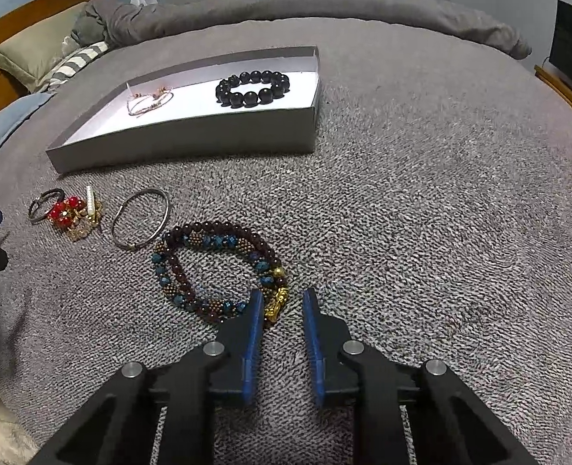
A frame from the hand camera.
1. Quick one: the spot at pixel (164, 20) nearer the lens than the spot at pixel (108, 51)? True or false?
True.
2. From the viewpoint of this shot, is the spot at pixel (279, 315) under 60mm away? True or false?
False.
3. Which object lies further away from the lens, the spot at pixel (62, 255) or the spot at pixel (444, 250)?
The spot at pixel (62, 255).
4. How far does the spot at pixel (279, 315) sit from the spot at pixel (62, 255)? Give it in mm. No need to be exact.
167mm.
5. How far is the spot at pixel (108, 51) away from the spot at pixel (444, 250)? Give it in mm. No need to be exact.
1340mm.
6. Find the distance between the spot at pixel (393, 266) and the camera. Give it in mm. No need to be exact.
128mm.
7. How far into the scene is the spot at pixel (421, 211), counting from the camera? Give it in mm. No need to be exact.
141mm.
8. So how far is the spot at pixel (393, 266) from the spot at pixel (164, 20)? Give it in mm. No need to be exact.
1021mm.
